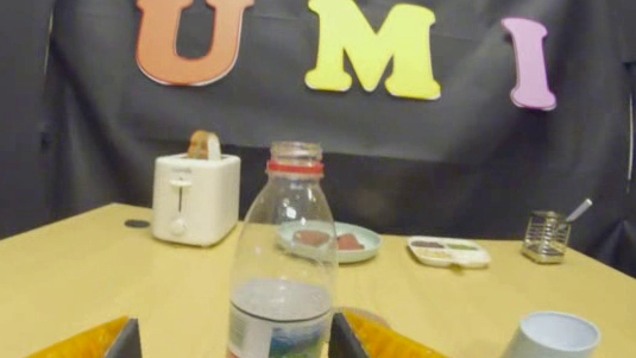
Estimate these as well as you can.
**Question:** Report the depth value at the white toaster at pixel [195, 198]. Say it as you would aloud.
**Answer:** Twenty-four inches

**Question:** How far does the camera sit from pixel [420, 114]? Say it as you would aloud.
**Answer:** Thirty-seven inches

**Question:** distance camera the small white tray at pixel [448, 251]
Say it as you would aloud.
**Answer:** Twenty-seven inches

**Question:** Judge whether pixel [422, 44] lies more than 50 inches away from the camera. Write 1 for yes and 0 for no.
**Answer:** 0

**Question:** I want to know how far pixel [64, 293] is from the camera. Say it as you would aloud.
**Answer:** Fourteen inches

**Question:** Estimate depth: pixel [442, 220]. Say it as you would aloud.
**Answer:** Thirty-eight inches

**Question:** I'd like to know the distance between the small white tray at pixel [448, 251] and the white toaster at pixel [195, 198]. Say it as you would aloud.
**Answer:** Nineteen inches

